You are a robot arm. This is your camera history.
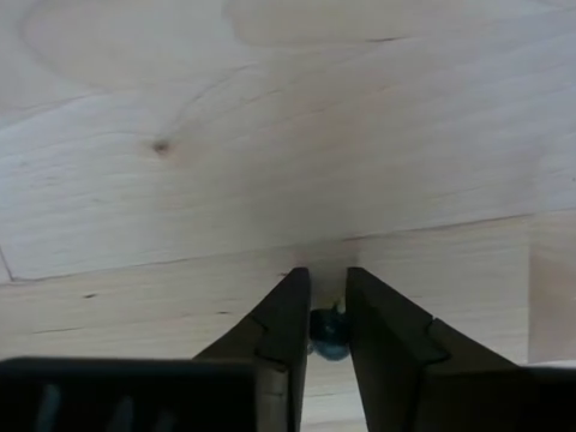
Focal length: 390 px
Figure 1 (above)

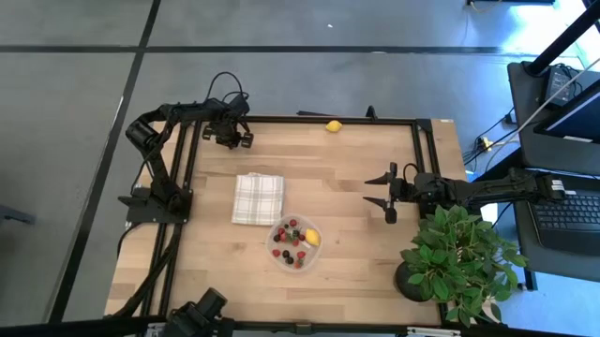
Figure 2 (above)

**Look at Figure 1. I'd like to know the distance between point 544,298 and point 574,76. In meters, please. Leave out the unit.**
0.056

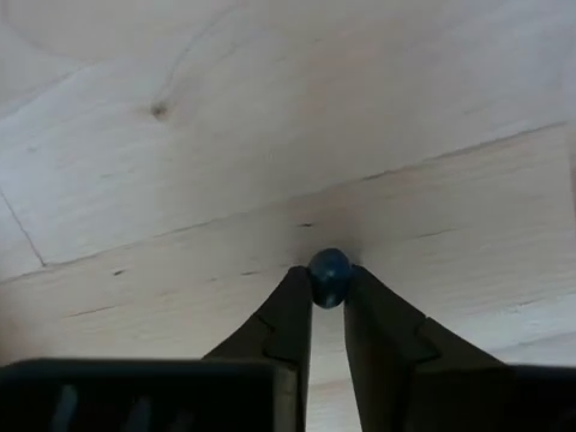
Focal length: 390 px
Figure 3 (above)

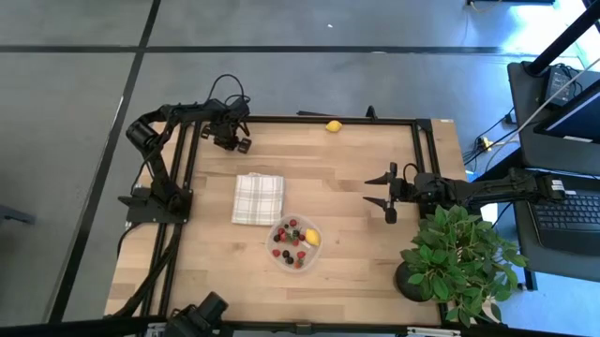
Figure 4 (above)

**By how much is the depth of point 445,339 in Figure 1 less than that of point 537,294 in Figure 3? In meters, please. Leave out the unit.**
0.037

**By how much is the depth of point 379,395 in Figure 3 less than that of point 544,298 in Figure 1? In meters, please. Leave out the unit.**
0.031

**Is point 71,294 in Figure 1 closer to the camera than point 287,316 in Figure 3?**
no

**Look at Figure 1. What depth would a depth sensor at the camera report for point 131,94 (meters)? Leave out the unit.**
0.094

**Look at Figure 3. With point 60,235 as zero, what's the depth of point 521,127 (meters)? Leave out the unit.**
-0.022

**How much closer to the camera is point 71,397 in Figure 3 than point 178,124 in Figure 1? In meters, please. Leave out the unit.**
0.061

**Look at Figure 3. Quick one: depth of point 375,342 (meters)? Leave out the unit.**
0.074

